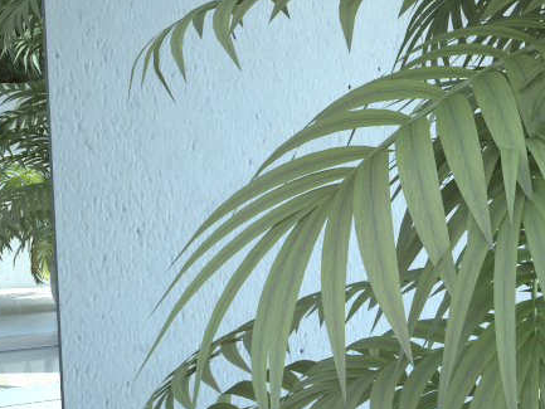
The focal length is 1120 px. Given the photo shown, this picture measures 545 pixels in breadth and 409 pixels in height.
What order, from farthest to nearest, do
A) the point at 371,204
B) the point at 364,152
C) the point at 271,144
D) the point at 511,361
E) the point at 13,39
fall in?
the point at 271,144 → the point at 13,39 → the point at 364,152 → the point at 371,204 → the point at 511,361

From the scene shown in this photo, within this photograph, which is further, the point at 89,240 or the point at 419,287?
the point at 89,240

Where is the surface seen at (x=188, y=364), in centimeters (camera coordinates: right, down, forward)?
(-6, 12, 86)

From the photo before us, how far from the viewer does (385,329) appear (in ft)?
6.16

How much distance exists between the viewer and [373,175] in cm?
52

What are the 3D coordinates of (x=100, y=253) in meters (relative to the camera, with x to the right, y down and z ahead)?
(-0.26, 0.07, 1.71)

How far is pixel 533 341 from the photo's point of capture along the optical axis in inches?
19.9

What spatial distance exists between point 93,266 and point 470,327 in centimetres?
124

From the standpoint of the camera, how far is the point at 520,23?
0.65m

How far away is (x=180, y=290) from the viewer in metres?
1.75

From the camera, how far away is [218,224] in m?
1.77

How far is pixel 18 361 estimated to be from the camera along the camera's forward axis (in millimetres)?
1694

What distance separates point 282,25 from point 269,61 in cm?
6

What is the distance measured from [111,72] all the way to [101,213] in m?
0.21

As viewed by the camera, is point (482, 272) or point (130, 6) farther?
point (130, 6)

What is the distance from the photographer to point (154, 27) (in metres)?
1.72

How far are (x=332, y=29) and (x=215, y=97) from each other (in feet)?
0.75

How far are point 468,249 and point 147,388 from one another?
4.30 feet

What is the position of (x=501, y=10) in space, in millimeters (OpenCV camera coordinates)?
(193, -163, 925)

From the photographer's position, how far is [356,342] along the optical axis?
725 mm

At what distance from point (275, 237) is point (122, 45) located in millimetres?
1229

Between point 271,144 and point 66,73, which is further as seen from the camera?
point 271,144

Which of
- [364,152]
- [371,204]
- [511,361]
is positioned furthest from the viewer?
[364,152]
